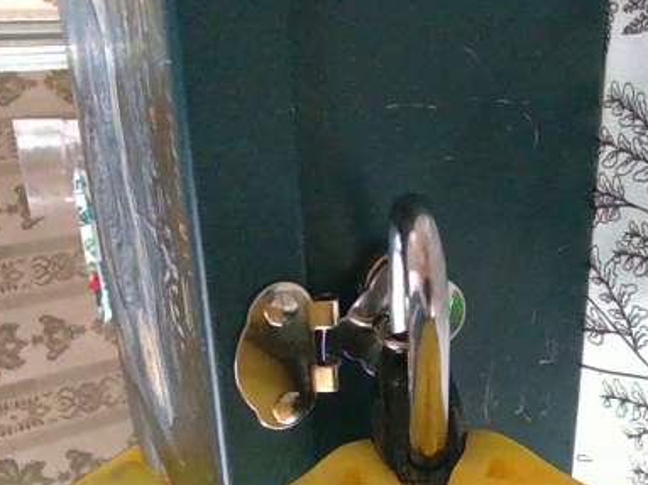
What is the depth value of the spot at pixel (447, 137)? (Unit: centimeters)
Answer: The camera is 10.2 cm from the spot at pixel (447, 137).
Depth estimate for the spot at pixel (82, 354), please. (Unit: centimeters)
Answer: Somewhere near 73.7 cm.
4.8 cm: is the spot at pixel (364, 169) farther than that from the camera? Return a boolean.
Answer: true
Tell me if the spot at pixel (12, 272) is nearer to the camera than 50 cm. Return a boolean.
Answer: false
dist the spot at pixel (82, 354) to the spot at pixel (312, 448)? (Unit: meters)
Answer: Looks like 0.684 m.
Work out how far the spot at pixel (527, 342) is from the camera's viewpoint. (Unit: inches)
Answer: The depth is 4.8 in.
